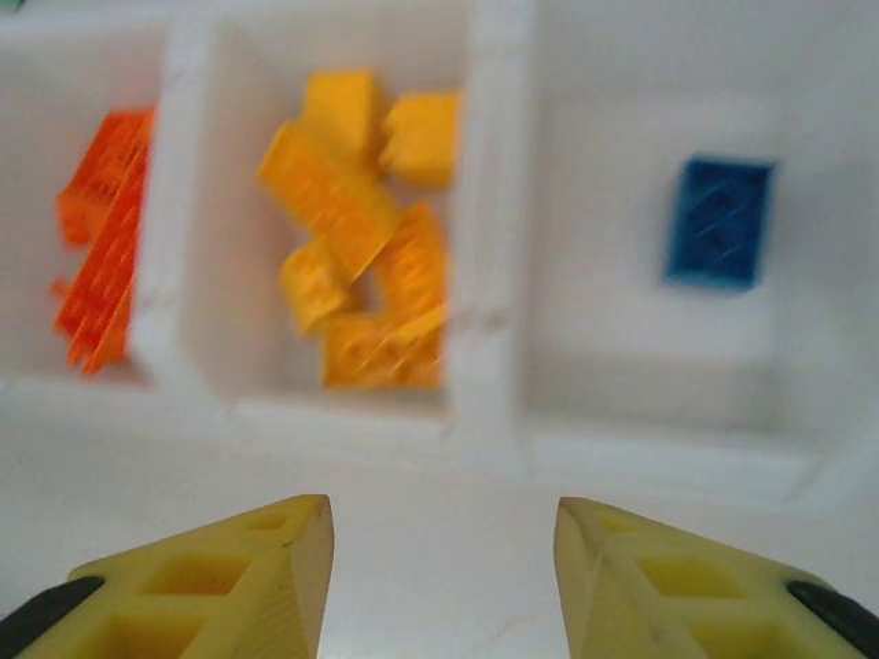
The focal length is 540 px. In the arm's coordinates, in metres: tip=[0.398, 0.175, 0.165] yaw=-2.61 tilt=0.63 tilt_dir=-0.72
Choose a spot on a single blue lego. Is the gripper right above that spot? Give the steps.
Single blue lego: pixel (717, 224)
Spot straight below the gripper: (509, 458)
Error right in the picture ≈ 0.078 m
Error up in the picture ≈ 0.087 m
Picture right, in the arm's axes = (cos(yaw), sin(yaw)) = (cos(-2.61), sin(-2.61)) = (-0.862, -0.507)
Picture up, in the arm's axes = (-sin(yaw), cos(yaw)) = (0.507, -0.862)
Move = error right · picture right + error up · picture up = 0.078 · (-0.862, -0.507) + 0.087 · (0.507, -0.862) = (-0.023, -0.115) m
New position = tip + move = (0.398, 0.175) + (-0.023, -0.115) = (0.375, 0.060) m
Length of the move = √((-0.023)² + (-0.115)²) = 0.117 m
Lined up (within 0.02 m)? 0.117 ≥ 0.02, so no
